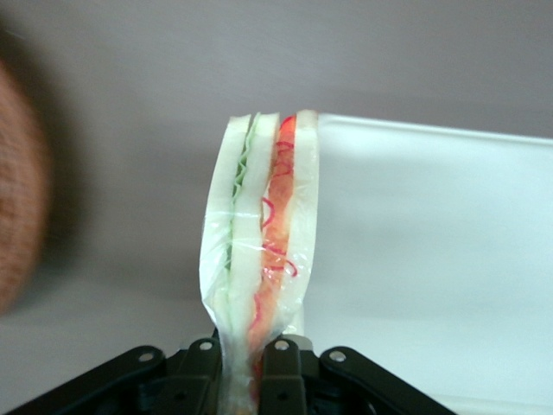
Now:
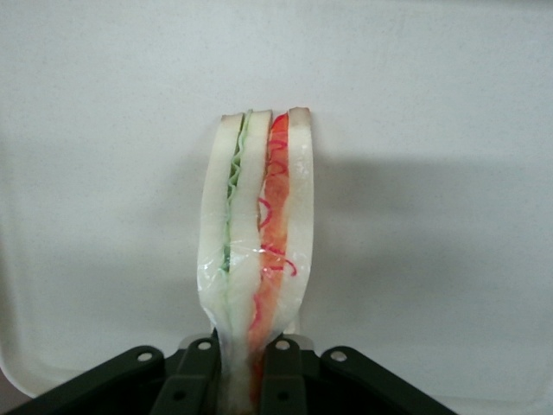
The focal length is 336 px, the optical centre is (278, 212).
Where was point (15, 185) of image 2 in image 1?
hidden
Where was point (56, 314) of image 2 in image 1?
hidden
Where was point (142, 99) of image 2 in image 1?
[401, 205]
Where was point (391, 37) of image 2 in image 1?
out of view
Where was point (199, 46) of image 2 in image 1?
[447, 174]
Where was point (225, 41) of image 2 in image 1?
[465, 172]
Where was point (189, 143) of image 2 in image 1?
[426, 233]
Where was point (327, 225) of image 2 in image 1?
[508, 289]
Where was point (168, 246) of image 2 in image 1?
[394, 299]
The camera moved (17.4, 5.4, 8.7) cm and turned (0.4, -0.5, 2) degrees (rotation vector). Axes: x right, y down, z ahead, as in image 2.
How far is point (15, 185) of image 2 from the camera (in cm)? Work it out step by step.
In image 1: hidden, so can't triangulate
Depth by eye: about 19.5 cm
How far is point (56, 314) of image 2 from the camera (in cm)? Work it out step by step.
In image 1: hidden, so can't triangulate
Depth by eye: about 21.9 cm
